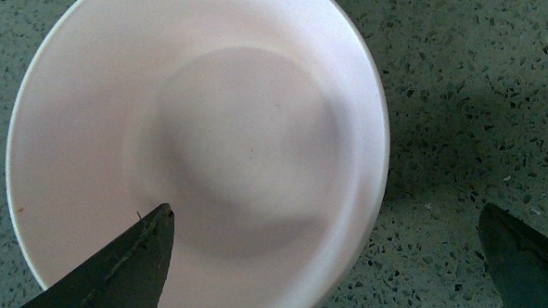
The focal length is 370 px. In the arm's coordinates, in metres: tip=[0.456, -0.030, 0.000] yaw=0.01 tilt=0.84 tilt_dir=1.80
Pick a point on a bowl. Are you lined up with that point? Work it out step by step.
Bowl: at (204, 84)
Where the gripper would land if lowered straight down: (338, 221)
Offset right in the image ≈ -0.053 m
Offset up in the image ≈ 0.054 m
Image right, in the arm's axes = (cos(yaw), sin(yaw)) = (cos(0.01), sin(0.01)) = (1.000, 0.010)
Image up, in the arm's axes = (-sin(yaw), cos(yaw)) = (-0.010, 1.000)
Move = offset right * image right + offset up * image up = -0.053 * (1.000, 0.010) + 0.054 * (-0.010, 1.000) = (-0.054, 0.053) m
Target = tip + move = (0.456, -0.030) + (-0.054, 0.053) = (0.402, 0.023) m
Distance to move = sqrt((-0.054)^2 + 0.053^2) = 0.076 m
Lined up (within 0.02 m)? 0.076 >= 0.02, so no
